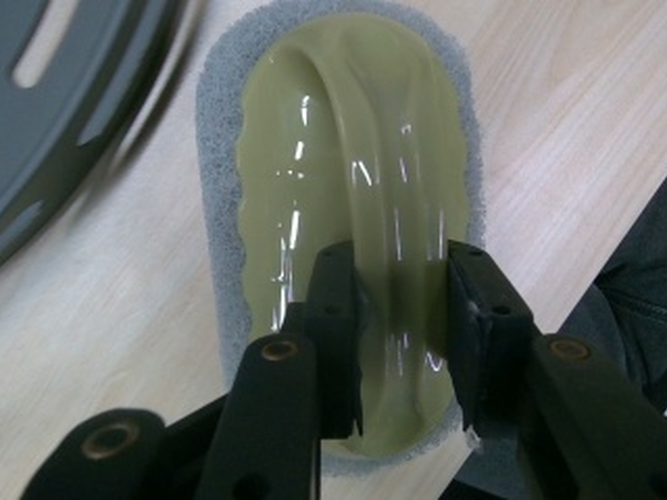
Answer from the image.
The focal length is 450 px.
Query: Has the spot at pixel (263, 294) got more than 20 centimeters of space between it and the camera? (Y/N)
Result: N.
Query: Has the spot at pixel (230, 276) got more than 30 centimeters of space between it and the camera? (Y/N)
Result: N.
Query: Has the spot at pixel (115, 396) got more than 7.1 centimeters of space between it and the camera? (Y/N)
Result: Y.
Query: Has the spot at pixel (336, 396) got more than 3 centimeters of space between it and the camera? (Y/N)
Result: Y.
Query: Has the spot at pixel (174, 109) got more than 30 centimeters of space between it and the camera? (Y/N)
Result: N.
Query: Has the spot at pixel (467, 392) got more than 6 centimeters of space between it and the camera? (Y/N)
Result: Y.
